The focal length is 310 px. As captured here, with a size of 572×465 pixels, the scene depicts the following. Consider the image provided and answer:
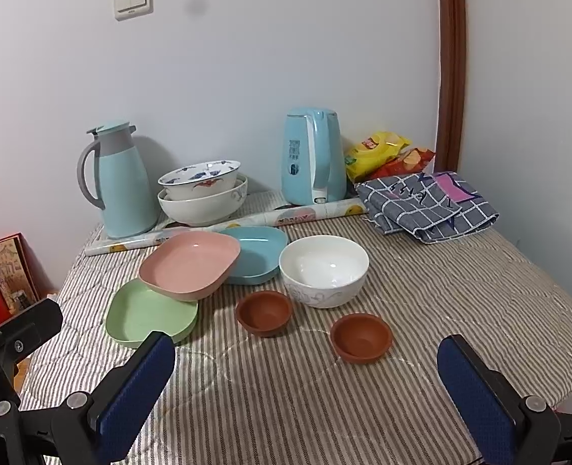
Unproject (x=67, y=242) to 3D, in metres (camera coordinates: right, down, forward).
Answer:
(-0.615, 0.019, 0.711)

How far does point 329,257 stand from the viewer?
461mm

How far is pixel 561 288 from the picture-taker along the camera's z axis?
1.263ft

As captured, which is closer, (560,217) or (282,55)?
(560,217)

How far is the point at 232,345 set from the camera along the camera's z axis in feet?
1.21

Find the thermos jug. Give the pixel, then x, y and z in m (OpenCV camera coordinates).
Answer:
(119, 187), at (-0.343, -0.094, 0.567)

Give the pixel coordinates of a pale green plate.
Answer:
(149, 313)

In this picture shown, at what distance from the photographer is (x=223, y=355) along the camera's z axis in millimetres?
357

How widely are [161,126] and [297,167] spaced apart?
0.34 metres

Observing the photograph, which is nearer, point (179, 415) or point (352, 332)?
point (179, 415)

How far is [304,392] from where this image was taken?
305mm

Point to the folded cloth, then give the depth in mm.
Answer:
(426, 207), 580 mm

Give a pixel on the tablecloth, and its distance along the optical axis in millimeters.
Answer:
(451,306), 395 millimeters

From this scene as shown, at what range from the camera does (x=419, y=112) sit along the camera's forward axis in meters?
0.77

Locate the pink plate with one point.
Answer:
(190, 265)

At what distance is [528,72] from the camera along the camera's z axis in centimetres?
44.9

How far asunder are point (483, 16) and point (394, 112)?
386 millimetres

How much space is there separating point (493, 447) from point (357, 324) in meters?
0.31

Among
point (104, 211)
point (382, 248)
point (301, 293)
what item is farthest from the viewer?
point (104, 211)

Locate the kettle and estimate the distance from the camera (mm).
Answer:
(313, 154), 606 mm

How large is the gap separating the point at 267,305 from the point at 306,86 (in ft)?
1.74

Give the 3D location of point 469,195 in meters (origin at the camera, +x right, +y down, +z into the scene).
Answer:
(0.401, -0.087, 0.596)

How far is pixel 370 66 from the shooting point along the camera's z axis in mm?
685
